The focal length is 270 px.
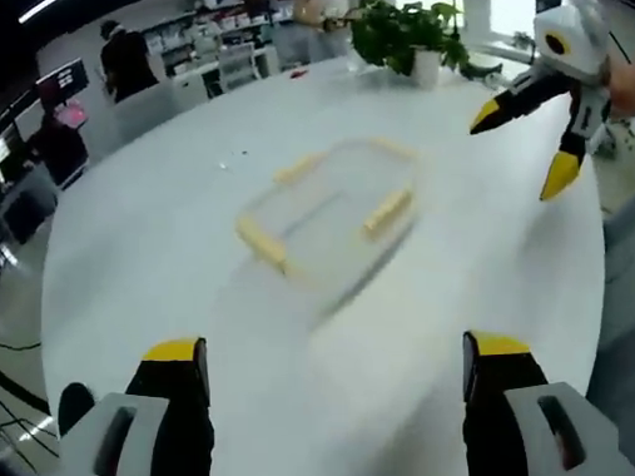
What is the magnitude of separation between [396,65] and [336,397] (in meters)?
0.797

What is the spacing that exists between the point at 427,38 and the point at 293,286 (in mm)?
733

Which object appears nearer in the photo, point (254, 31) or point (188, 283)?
point (188, 283)

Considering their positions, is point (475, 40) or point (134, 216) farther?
point (475, 40)

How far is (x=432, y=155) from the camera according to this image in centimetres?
37.1

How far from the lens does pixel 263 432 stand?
15.7 cm

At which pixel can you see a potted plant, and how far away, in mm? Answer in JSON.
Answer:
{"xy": [410, 29], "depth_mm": 519}

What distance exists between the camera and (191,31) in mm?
3108

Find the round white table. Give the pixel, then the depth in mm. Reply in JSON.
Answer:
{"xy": [153, 253], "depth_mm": 310}

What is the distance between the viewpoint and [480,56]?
1.030 metres

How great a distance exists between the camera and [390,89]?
2.099 ft

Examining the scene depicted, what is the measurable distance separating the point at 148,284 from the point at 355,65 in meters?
0.979

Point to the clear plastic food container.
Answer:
(326, 212)

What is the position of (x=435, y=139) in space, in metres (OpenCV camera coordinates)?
(0.203, -0.168, 0.406)

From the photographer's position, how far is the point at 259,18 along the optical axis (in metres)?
3.460

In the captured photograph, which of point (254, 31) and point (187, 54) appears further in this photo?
point (254, 31)

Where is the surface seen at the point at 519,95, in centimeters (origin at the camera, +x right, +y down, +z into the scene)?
(21.4, -14.8, 19.2)

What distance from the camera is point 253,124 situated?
567 millimetres

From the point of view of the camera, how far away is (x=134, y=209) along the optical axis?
0.397m

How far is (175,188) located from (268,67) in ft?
9.387
